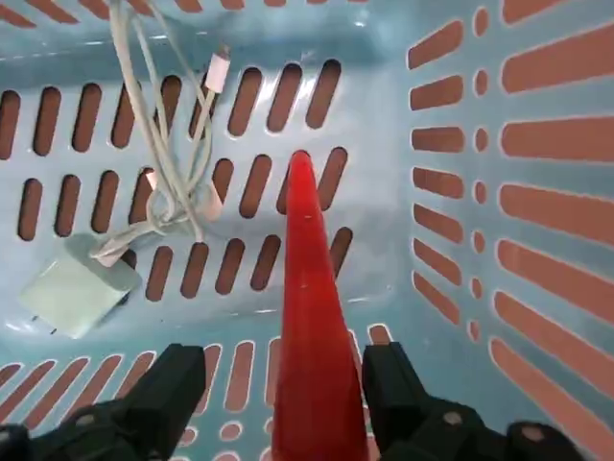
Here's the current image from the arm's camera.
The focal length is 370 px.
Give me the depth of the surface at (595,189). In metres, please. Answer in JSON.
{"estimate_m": 0.090}
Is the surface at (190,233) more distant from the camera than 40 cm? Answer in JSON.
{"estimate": false}
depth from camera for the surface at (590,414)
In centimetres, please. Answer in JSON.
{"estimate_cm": 10.2}
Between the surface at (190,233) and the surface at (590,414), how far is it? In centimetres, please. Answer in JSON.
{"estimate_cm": 19.6}
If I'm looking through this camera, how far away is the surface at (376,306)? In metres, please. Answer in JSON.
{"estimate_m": 0.235}
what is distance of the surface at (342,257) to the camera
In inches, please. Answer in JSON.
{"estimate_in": 9.0}
